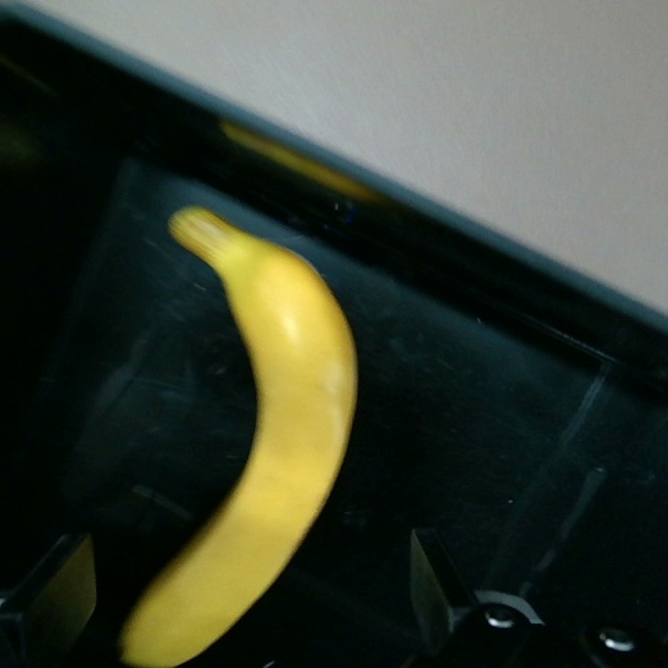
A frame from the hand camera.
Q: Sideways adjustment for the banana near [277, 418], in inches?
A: 0.2 inches to the right.
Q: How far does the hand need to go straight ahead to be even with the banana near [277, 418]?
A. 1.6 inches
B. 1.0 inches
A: A.
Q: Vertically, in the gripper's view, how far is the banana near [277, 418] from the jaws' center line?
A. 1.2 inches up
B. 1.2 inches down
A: A.
